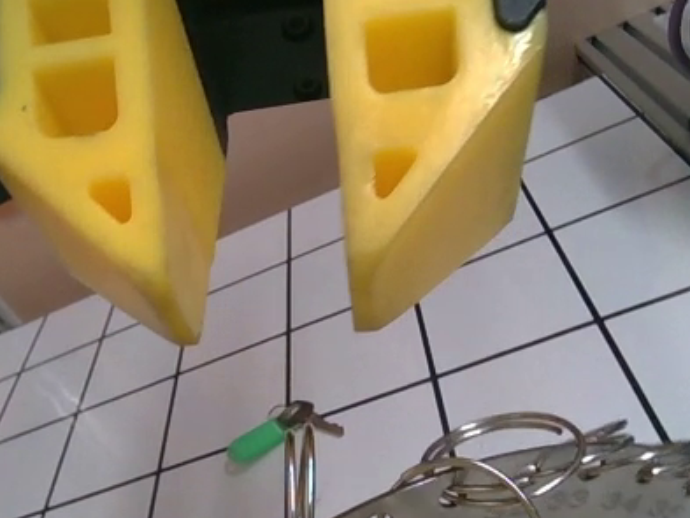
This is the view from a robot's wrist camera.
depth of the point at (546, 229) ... 50 cm.
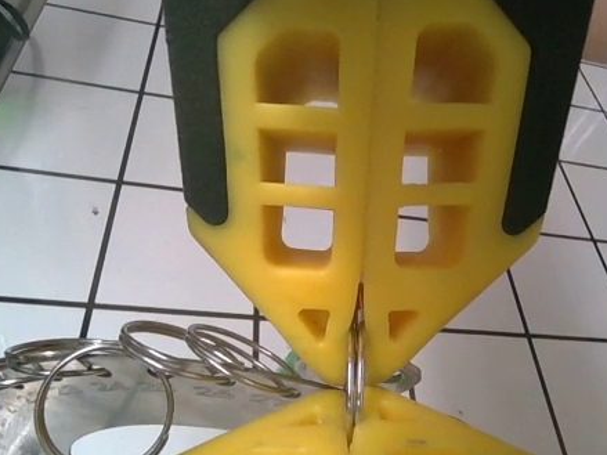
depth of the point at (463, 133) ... 8 cm.
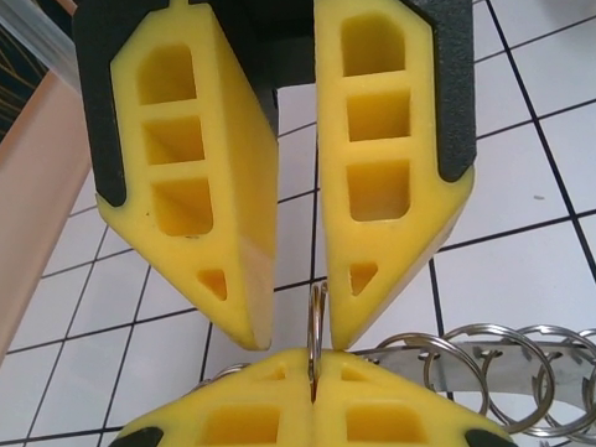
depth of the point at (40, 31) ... 75 cm.
